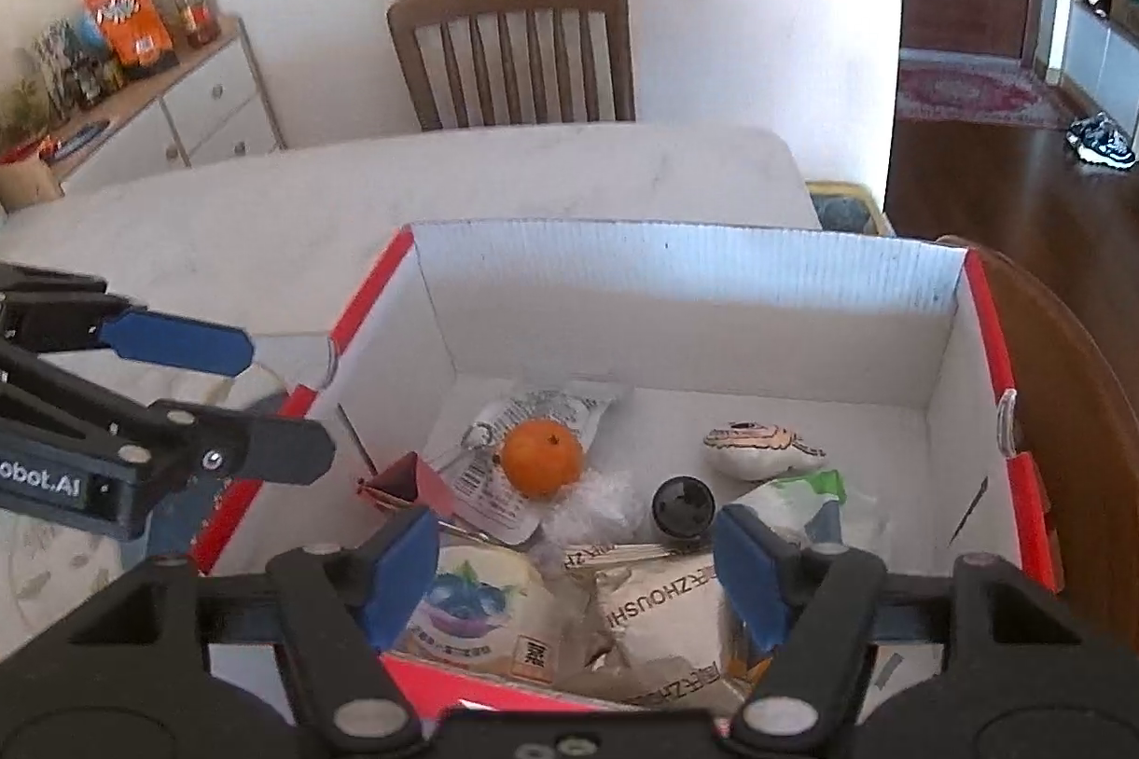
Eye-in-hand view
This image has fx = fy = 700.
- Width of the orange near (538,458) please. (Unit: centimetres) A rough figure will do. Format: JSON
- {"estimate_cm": 4}
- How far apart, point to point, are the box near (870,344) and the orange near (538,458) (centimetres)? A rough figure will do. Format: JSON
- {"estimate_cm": 17}
